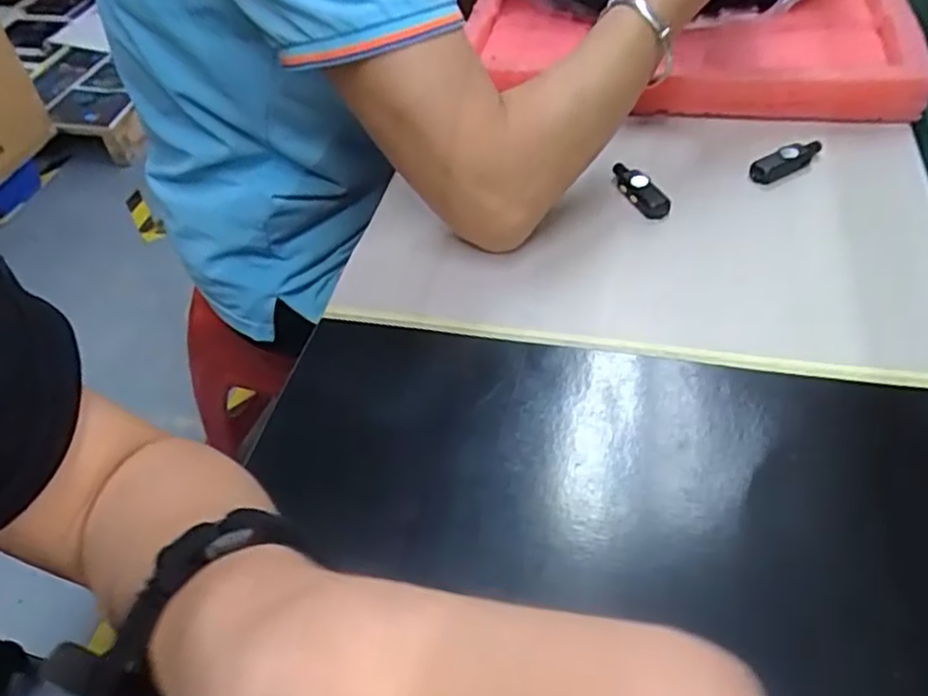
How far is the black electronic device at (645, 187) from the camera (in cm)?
48.4
